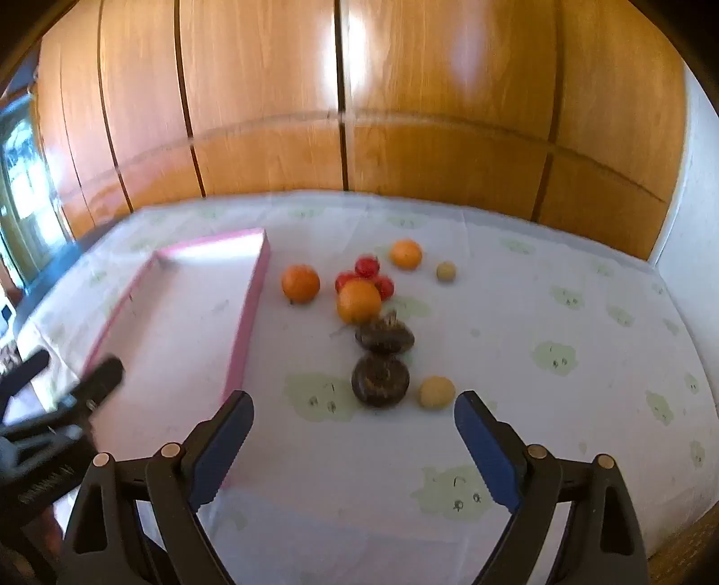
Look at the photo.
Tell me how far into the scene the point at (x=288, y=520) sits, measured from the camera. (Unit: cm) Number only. 12.7
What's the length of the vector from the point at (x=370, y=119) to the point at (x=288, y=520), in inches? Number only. 21.1
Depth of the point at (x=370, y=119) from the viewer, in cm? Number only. 39.4
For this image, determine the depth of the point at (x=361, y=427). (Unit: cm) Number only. 17.0
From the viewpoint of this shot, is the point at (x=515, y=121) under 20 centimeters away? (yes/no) No.
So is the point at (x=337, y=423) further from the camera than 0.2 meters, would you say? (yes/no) No.
